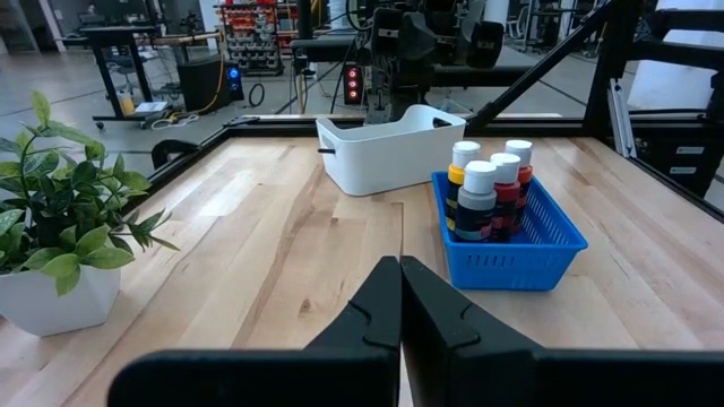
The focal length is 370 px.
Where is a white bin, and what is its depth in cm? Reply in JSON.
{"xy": [388, 156], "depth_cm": 48.4}
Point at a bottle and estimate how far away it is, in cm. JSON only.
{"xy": [476, 197], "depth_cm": 32.2}
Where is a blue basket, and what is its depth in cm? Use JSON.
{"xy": [522, 265], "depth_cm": 30.1}
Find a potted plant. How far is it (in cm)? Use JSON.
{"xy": [51, 309], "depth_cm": 27.8}
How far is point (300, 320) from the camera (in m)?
0.305
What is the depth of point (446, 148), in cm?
51.8
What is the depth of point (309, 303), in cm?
32.2
